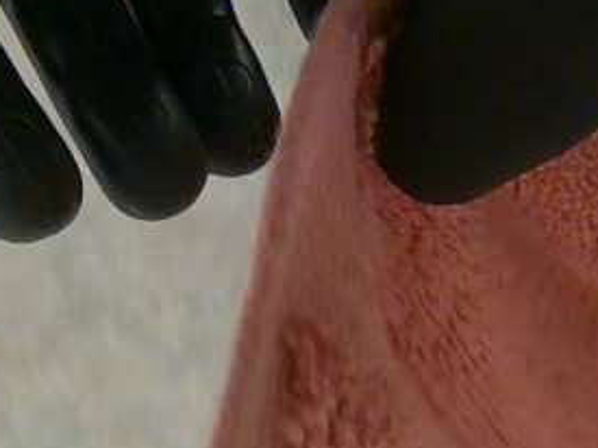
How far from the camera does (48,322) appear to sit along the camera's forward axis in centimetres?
63.1

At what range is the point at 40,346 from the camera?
62.9 cm

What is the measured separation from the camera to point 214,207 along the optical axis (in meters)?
0.662

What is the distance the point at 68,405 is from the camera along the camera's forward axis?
2.072 feet

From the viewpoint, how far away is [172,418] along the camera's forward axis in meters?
0.648
